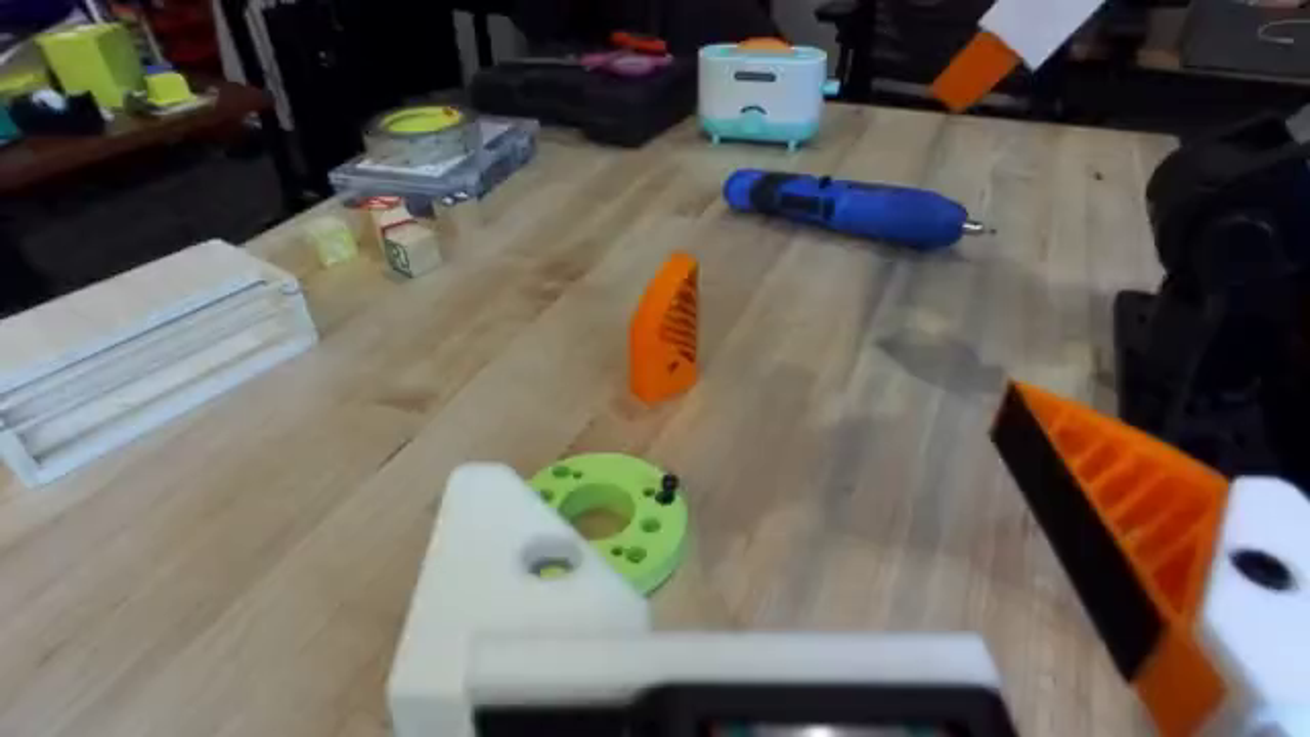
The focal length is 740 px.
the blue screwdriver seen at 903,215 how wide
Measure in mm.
Around 43 millimetres
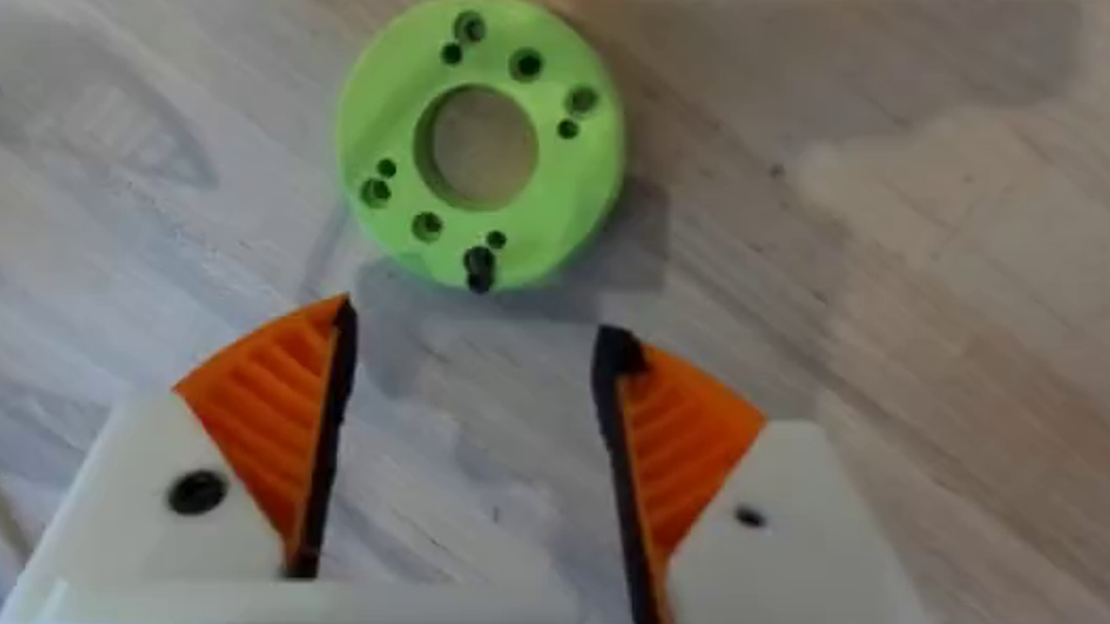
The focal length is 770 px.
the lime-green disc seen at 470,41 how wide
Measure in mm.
Around 86 millimetres
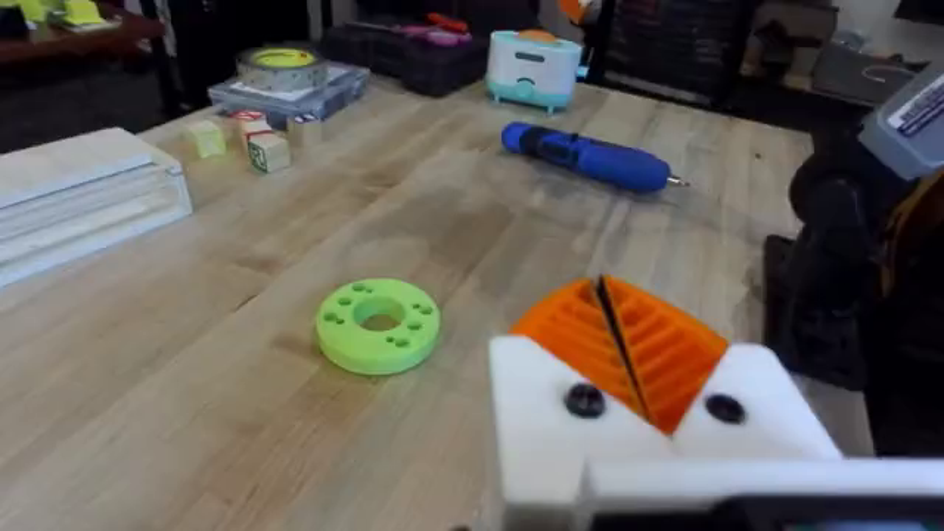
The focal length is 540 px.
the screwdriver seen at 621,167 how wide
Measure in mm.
Around 44 millimetres
